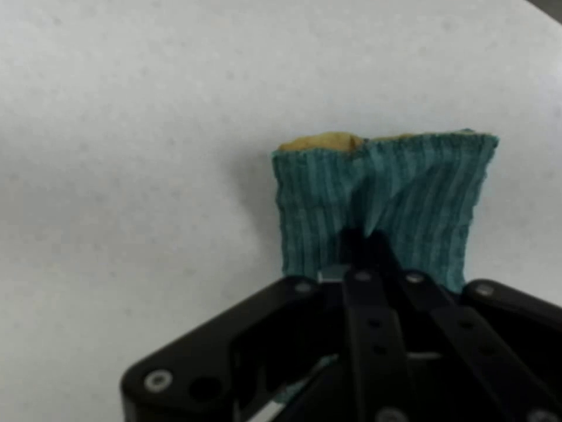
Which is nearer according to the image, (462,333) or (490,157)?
(462,333)

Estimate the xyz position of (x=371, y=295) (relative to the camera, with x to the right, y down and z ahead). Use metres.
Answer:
(0.025, 0.023, 0.117)

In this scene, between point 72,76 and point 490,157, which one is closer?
point 490,157

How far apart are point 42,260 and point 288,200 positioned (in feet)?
0.372

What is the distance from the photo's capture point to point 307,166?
152 mm

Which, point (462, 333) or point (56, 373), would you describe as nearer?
point (462, 333)

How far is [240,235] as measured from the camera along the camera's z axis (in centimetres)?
18.2

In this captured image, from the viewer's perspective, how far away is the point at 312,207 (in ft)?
0.522

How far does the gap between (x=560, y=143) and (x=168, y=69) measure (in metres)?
0.159

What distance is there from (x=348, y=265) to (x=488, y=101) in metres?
0.088

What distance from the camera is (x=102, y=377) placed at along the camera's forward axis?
0.641 feet

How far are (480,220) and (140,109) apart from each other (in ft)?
0.482

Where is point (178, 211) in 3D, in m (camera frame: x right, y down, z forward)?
(-0.043, 0.000, 0.183)

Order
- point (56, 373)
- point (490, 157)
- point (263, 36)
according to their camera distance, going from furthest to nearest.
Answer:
1. point (56, 373)
2. point (263, 36)
3. point (490, 157)

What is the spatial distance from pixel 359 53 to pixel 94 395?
188mm

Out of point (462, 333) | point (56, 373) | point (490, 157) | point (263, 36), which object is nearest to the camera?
point (462, 333)

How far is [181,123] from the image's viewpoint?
0.582ft

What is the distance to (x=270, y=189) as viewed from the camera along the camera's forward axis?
0.587 ft

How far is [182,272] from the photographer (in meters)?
0.186

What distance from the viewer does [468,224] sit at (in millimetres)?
159

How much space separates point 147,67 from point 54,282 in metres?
0.102

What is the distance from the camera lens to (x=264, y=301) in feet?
0.370

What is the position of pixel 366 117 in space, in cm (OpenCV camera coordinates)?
(3.4, -3.8, 17.2)
